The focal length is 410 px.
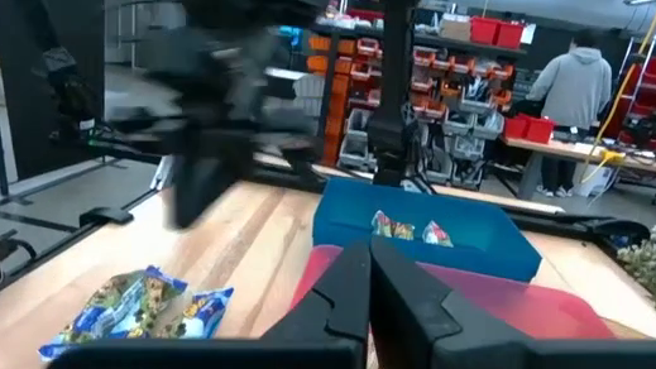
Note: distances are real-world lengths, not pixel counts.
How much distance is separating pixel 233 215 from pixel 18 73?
232.5 cm

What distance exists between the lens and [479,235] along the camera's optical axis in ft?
1.91

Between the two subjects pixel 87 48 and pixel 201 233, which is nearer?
pixel 201 233

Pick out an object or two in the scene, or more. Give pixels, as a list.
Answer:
- person [574, 81]

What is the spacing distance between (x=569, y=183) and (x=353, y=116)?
5.771ft

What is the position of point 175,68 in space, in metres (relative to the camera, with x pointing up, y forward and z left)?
(0.079, 0.277, 0.104)

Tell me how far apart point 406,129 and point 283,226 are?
0.26 metres

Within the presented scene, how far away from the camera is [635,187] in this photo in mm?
3487

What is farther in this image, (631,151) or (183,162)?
(631,151)

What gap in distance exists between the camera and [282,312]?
393 millimetres

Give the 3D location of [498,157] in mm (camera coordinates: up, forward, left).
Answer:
(149, 2243, -933)

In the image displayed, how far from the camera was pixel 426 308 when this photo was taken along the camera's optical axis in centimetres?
6.7

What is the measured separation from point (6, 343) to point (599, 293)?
633mm

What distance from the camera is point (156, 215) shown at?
0.55 m

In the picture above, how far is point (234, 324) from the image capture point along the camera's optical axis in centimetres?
36.7

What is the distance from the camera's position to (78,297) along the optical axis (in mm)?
367

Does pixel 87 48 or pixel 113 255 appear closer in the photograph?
pixel 113 255

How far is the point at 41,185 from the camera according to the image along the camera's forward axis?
2.43 meters
